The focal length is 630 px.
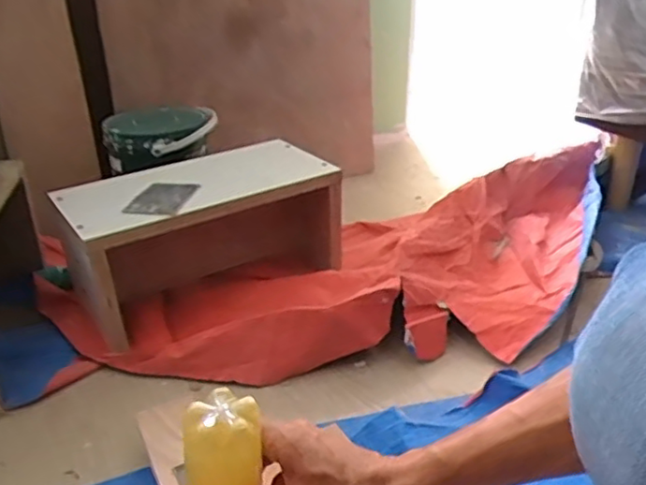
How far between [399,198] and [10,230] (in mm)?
694

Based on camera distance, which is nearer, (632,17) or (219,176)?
(219,176)

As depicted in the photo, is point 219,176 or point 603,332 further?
point 219,176

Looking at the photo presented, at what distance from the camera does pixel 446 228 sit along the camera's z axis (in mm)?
958

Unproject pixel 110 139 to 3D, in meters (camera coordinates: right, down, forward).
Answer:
(-0.352, -0.171, 1.047)

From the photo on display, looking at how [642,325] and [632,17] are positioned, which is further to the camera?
[632,17]

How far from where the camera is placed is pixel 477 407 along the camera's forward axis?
2.308ft

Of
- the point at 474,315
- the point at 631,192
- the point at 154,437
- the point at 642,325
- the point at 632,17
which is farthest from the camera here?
the point at 631,192

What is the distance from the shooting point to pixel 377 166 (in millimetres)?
1493

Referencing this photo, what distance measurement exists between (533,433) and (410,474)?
85 mm

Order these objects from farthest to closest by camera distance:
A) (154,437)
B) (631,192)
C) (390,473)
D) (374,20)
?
(374,20), (631,192), (154,437), (390,473)

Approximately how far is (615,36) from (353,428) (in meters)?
0.83

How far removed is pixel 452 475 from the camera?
42.0 centimetres

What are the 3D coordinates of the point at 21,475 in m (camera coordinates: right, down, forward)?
(-0.308, 0.237, 0.647)

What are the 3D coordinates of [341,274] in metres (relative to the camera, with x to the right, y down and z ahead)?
(0.026, 0.046, 0.908)

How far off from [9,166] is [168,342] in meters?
0.35

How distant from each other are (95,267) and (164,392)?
0.17 metres

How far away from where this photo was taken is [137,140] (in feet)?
3.36

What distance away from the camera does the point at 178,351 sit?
773 millimetres

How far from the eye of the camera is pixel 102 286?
2.587 feet

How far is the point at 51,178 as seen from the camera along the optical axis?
116.5cm

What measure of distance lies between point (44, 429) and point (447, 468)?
1.592 feet

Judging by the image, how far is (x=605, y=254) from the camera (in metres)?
1.00
